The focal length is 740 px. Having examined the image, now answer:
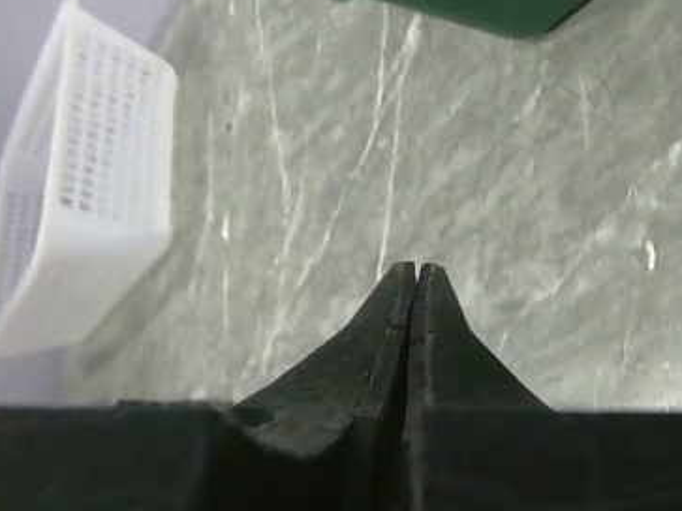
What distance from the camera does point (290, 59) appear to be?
1.592 ft

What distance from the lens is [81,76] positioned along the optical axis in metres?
0.621

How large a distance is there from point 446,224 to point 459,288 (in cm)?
3.0

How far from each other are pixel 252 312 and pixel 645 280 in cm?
29.8

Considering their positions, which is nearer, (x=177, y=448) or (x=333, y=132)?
(x=177, y=448)

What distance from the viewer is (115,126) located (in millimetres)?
632

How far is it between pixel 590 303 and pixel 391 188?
13.9cm

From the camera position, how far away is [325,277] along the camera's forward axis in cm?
40.0

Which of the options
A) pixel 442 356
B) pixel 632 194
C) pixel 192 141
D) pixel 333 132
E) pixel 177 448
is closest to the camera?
pixel 177 448

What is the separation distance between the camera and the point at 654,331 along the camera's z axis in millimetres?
214

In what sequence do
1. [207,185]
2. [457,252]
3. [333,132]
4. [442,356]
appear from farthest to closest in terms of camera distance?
1. [207,185]
2. [333,132]
3. [457,252]
4. [442,356]

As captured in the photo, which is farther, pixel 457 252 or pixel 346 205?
pixel 346 205

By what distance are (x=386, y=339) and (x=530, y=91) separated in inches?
7.88

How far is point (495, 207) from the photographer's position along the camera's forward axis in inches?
11.27

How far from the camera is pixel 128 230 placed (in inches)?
24.06

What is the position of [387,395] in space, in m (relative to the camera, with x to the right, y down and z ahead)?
(0.005, 0.016, 0.085)

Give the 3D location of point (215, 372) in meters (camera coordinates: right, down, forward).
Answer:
(-0.082, 0.077, 0.515)

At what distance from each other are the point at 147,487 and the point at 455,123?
11.67 inches

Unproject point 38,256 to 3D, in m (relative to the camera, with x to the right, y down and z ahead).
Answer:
(-0.212, -0.001, 0.555)

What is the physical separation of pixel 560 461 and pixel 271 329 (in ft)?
1.384

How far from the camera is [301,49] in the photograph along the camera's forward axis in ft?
1.548

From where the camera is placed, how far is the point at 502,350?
273 mm

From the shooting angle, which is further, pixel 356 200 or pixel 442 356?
pixel 356 200
